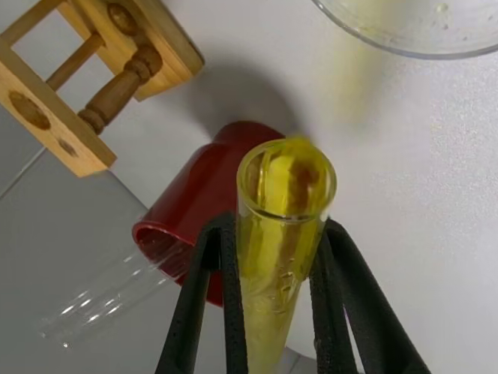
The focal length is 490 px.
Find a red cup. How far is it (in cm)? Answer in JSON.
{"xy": [199, 195], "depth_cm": 26.0}
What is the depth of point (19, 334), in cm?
42.6
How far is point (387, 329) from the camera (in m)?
0.09
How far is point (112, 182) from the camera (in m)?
0.47
